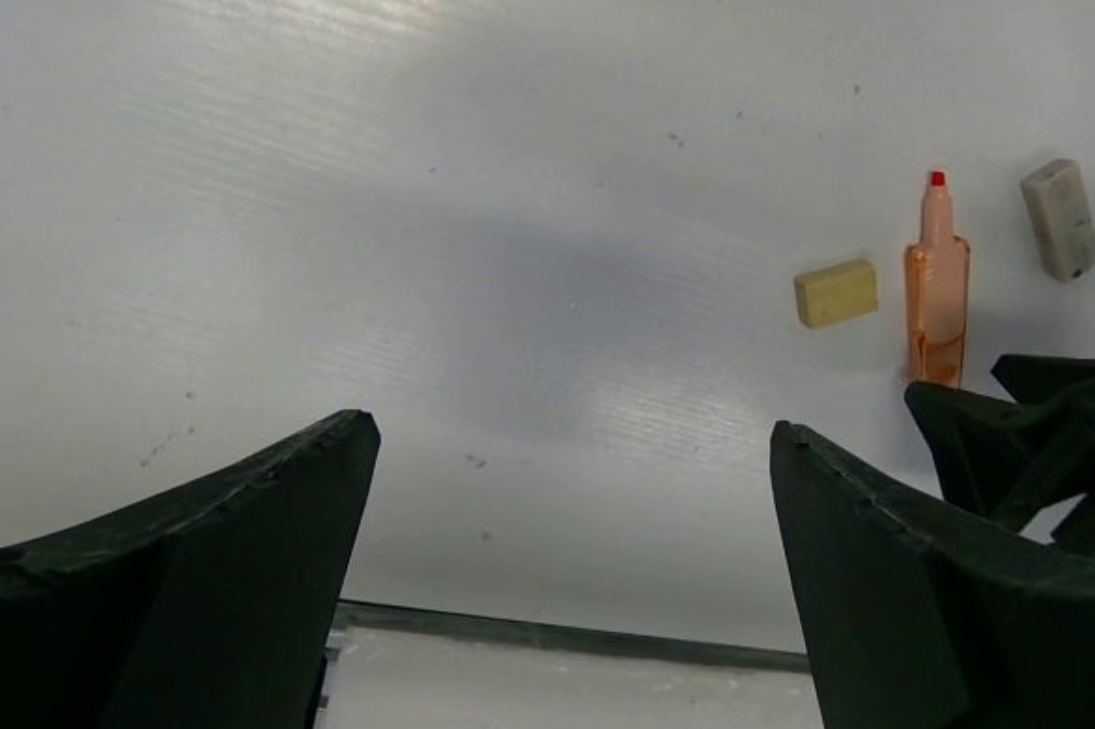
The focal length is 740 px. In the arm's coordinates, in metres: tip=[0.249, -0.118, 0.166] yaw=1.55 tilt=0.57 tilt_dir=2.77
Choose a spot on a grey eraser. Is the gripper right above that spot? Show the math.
Grey eraser: at (1056, 199)
Where the gripper would land: (498, 260)
Offset right in the picture: about 0.243 m
Offset up in the picture: about 0.022 m
Picture right, in the arm's axes = (cos(yaw), sin(yaw)) = (cos(1.55), sin(1.55)) = (0.021, 1.000)
Picture up, in the arm's axes = (-sin(yaw), cos(yaw)) = (-1.000, 0.021)
Move = offset right * picture right + offset up * picture up = 0.243 * (0.021, 1.000) + 0.022 * (-1.000, 0.021) = (-0.017, 0.243) m
Goal = tip + move = (0.249, -0.118) + (-0.017, 0.243) = (0.232, 0.125) m
Distance to move = sqrt((-0.017)^2 + 0.243^2) = 0.244 m
Lined up (within 0.02 m)? 0.244 >= 0.02, so no
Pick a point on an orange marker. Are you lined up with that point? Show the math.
Orange marker: at (937, 260)
Where the gripper would land: (498, 260)
Offset right in the picture: about 0.189 m
Offset up in the picture: about -0.004 m
Picture right, in the arm's axes = (cos(yaw), sin(yaw)) = (cos(1.55), sin(1.55)) = (0.021, 1.000)
Picture up, in the arm's axes = (-sin(yaw), cos(yaw)) = (-1.000, 0.021)
Move = offset right * picture right + offset up * picture up = 0.189 * (0.021, 1.000) + (-0.004) * (-1.000, 0.021) = (0.008, 0.189) m
Goal = tip + move = (0.249, -0.118) + (0.008, 0.189) = (0.257, 0.071) m
Distance to move = sqrt(0.008^2 + 0.189^2) = 0.189 m
Lined up (within 0.02 m)? 0.189 >= 0.02, so no
